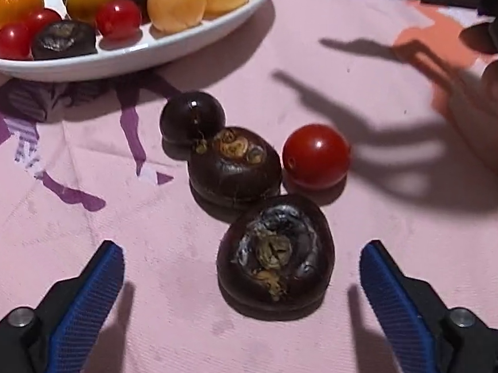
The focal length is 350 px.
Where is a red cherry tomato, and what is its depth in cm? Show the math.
Location: (317, 152)
Edges: (282, 156), (350, 156)
Size in pixels = 350 - 282 = 68 px
Actual size ~ 3.0 cm
Depth = focal length * actual size / size in pixels = 350 * 3.0 / 68 = 15.4 cm
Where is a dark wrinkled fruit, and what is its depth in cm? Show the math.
Location: (275, 256)
Edges: (217, 255), (334, 255)
Size in pixels = 334 - 217 = 117 px
Actual size ~ 4.2 cm
Depth = focal length * actual size / size in pixels = 350 * 4.2 / 117 = 12.6 cm
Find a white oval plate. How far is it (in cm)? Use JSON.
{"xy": [148, 51], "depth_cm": 17.6}
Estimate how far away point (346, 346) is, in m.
0.115
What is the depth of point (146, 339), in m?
0.116
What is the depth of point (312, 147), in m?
0.148
